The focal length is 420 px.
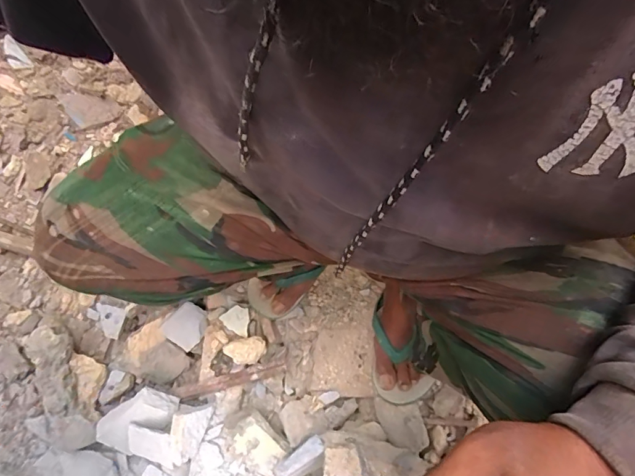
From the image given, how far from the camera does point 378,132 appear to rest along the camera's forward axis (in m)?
0.249

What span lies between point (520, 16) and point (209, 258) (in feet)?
1.158

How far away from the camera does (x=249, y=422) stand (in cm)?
66.3

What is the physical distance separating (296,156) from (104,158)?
243mm

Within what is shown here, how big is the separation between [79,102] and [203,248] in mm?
767

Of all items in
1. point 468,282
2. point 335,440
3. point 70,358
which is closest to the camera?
point 468,282

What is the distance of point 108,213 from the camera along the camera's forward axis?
15.94 inches

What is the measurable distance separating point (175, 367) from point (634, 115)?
2.551 ft

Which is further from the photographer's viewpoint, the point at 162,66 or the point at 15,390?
the point at 15,390

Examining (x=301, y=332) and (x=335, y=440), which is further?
(x=301, y=332)

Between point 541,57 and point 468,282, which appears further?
point 468,282

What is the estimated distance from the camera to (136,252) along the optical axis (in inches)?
16.09

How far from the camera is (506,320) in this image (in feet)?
1.206

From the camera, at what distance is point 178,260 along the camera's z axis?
426mm

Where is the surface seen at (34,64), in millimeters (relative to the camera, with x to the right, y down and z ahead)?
(-650, -399, 959)

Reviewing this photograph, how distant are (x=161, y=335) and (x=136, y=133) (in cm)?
48.3

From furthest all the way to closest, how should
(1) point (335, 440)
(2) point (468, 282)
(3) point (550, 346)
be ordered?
1. (1) point (335, 440)
2. (2) point (468, 282)
3. (3) point (550, 346)

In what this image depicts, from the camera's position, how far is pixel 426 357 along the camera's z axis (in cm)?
63.6

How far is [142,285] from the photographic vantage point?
428 mm

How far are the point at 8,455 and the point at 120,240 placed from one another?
574 mm

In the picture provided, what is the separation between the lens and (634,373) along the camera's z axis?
0.834 ft

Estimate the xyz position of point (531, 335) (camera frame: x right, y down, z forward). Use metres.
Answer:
(0.182, 0.083, 0.355)

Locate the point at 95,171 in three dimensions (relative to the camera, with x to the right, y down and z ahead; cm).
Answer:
(-21.9, -6.6, 41.3)
